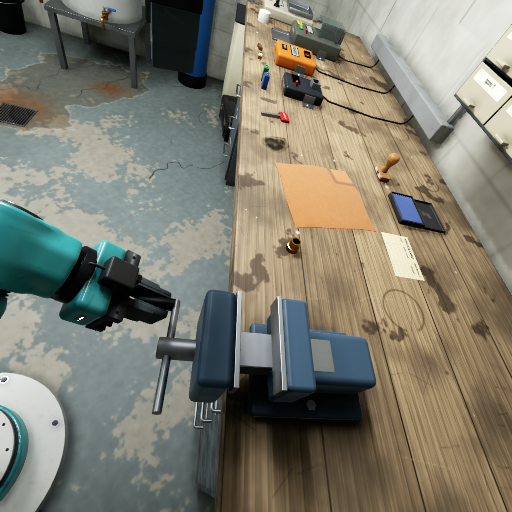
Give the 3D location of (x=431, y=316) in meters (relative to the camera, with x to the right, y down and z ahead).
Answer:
(0.361, 0.125, 0.589)

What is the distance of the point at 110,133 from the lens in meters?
1.966

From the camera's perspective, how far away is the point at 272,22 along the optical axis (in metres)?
1.419

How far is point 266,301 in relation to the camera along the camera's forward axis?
0.501 m

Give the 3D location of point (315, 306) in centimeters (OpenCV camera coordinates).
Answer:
(10.9, 9.2, 52.4)

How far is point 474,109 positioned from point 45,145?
2120 millimetres

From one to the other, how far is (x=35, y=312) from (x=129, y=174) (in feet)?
3.166

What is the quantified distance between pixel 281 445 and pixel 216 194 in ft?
5.558

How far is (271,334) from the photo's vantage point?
358mm

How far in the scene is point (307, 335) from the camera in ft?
1.113

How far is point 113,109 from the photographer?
6.965ft

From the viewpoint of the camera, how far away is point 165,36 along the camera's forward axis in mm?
250

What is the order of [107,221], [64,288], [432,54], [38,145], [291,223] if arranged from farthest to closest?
[38,145], [107,221], [432,54], [291,223], [64,288]

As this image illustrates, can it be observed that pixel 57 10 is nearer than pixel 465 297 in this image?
No

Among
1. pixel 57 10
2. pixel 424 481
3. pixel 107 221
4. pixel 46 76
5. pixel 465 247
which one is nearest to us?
pixel 424 481

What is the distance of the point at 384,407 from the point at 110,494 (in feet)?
3.358

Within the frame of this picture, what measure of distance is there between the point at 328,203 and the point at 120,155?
5.460 ft

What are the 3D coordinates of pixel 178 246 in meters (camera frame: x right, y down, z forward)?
(-0.432, -0.053, 1.594)

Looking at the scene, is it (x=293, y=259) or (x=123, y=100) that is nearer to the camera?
(x=293, y=259)

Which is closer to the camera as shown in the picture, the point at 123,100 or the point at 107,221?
the point at 107,221

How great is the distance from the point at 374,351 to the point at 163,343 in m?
0.363

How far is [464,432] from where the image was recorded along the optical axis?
1.522 ft

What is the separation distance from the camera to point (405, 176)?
2.943 ft
